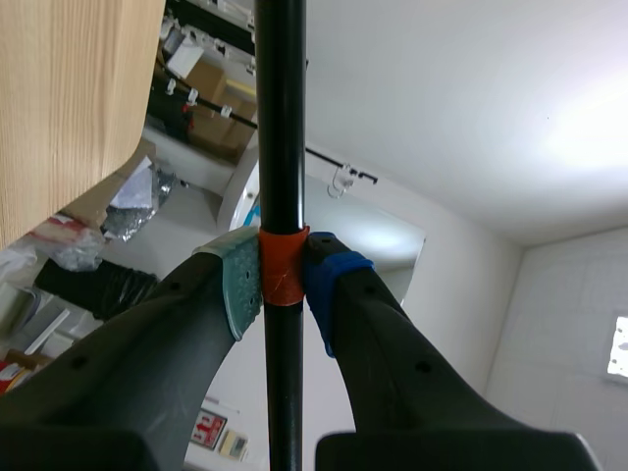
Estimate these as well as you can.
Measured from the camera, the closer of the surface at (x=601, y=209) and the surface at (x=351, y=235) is the surface at (x=601, y=209).
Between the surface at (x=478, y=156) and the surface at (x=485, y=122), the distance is 27 centimetres.
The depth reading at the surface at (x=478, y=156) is 190 centimetres.
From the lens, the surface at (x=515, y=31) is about 122 centimetres away.
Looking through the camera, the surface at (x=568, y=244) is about 225 centimetres away.
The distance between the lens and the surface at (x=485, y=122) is 166 centimetres.
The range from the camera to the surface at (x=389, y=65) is 158 centimetres.
